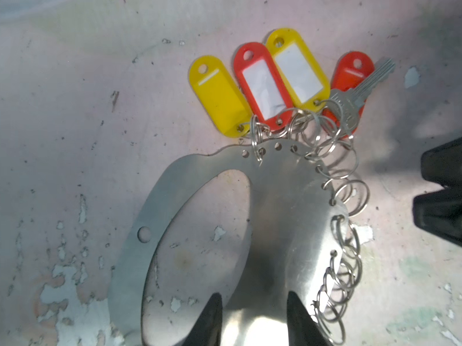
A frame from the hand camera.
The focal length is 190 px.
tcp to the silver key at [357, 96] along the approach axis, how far In the pointing direction, the distance still to close between the jaws and the silver key at [357, 96] is 64 millimetres.
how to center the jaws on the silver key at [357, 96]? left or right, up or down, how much Before approaching the silver key at [357, 96], the arm must first move 64 millimetres right and 82 millimetres up.
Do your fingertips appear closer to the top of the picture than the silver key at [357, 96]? No.
